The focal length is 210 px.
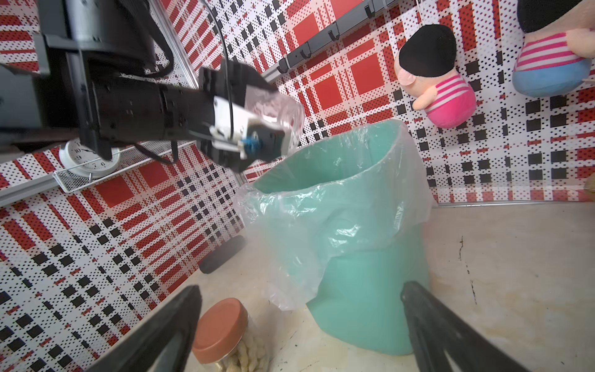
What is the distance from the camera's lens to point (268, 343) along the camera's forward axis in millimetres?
381

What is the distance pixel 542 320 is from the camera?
0.850ft

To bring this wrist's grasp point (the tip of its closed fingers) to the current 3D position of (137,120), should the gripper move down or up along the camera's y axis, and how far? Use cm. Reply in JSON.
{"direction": "up", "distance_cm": 10.4}

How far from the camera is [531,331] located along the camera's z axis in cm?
25.4

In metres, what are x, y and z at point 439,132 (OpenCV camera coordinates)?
(0.335, -0.112, 0.498)

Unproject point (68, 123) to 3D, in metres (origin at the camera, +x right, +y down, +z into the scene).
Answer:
(-0.194, -0.046, 0.174)

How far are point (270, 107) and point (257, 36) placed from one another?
0.47 meters

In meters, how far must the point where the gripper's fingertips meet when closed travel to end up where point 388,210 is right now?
0.13

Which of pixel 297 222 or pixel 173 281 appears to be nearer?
pixel 297 222

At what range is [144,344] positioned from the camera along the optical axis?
6.3 centimetres

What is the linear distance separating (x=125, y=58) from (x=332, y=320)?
0.38 m

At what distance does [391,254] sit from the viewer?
21.8cm

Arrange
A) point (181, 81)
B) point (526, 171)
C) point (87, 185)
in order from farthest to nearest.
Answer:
point (181, 81) → point (87, 185) → point (526, 171)

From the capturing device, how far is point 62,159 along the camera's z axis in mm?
507

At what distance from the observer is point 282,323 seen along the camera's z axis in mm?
407

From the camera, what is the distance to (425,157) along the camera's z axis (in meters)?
0.54

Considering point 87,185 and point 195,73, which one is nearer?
point 87,185

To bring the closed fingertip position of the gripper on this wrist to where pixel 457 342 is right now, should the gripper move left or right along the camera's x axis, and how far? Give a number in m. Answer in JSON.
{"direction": "right", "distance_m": 0.049}

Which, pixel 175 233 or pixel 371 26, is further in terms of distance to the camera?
pixel 175 233

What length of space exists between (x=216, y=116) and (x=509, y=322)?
0.44 m

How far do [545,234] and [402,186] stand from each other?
0.36 meters

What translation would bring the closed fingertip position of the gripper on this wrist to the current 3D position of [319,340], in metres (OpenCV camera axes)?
(0.032, 0.196, 0.254)

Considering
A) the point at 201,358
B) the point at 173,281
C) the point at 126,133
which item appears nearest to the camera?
the point at 126,133

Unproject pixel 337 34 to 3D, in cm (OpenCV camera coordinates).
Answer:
(8.4, -31.1, 46.7)

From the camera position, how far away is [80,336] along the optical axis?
1.816 ft

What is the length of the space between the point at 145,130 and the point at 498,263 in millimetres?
521

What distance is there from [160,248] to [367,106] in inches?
30.94
